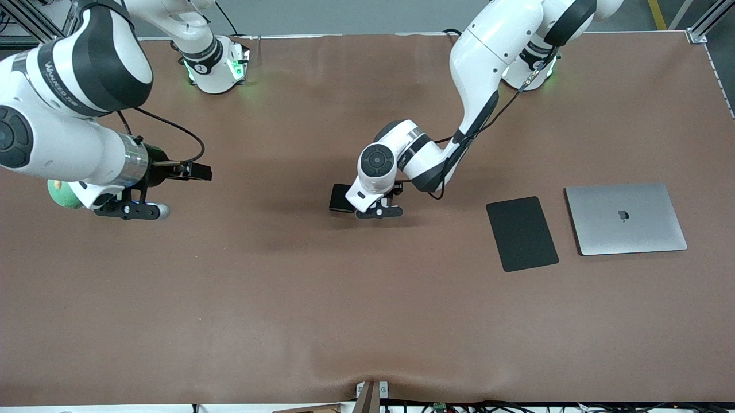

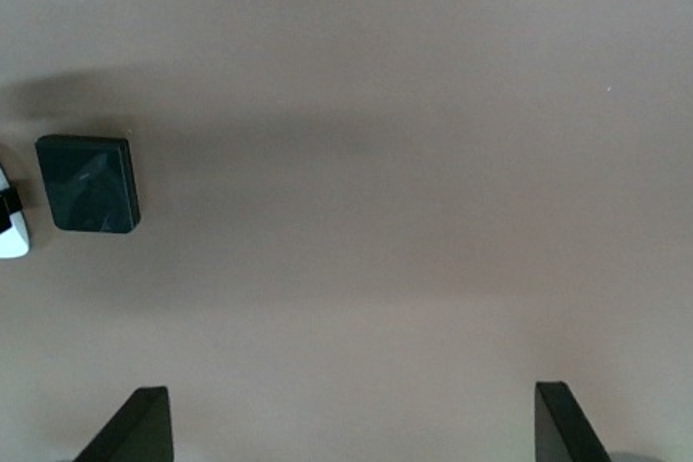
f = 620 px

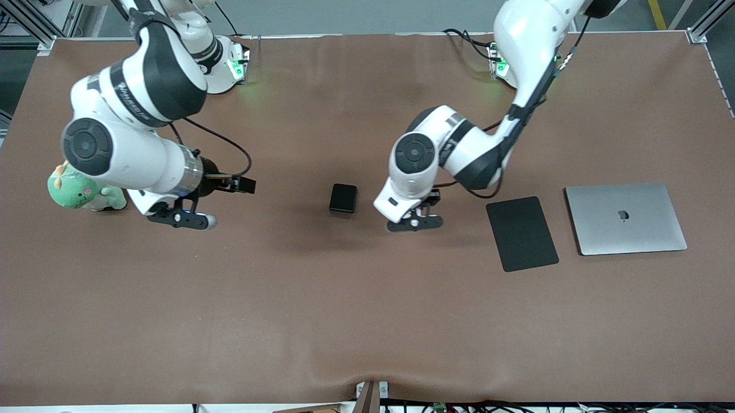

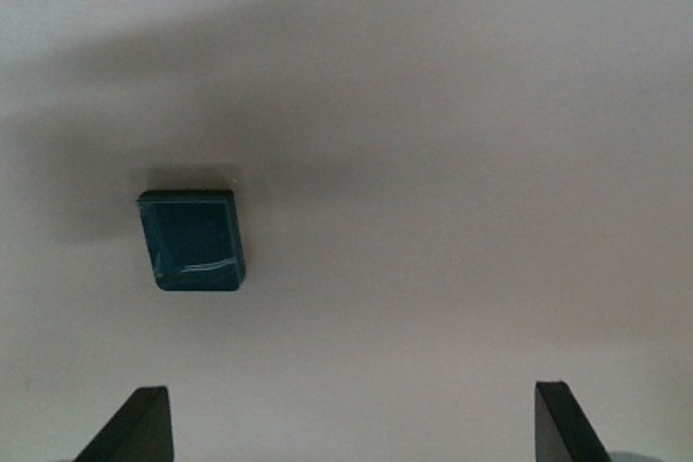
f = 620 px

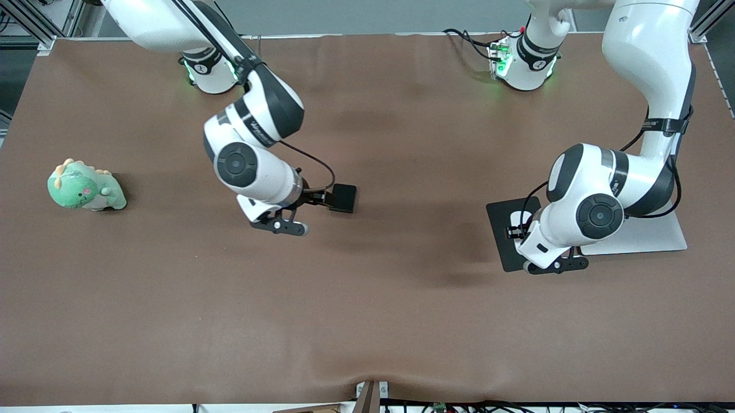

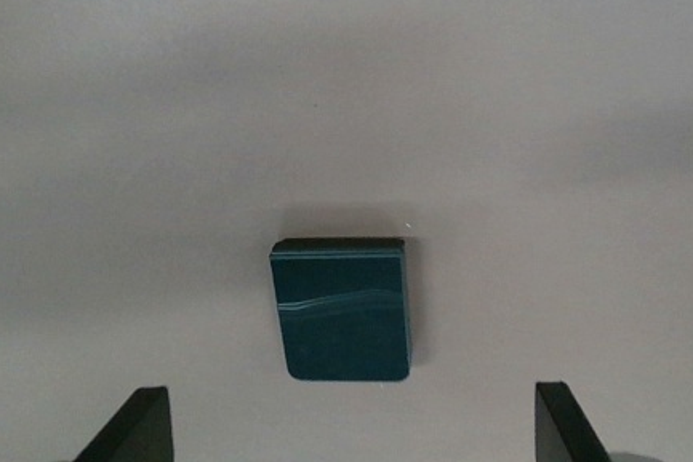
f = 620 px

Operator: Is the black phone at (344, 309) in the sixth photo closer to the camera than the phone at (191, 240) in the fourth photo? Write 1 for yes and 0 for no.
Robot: 1
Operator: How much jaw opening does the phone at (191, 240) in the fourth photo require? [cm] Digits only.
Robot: 7.5
